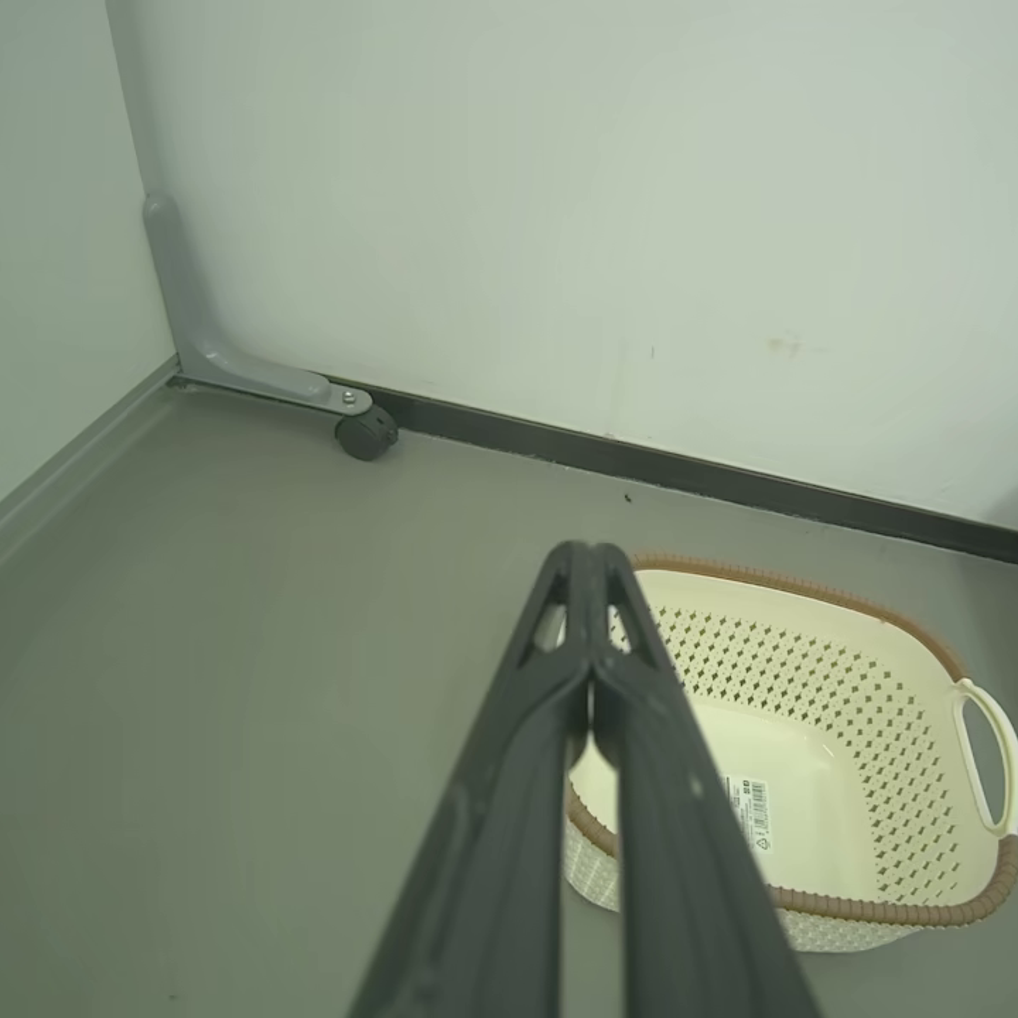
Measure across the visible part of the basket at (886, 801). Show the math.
True size ≈ 24.5 cm
Endpoints: (795, 582), (938, 926)
Apparent size = √((938 − 795)² + (926 − 582)²) = 373 px
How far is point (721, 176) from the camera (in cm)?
58.9
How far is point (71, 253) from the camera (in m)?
0.555
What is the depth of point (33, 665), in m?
0.533
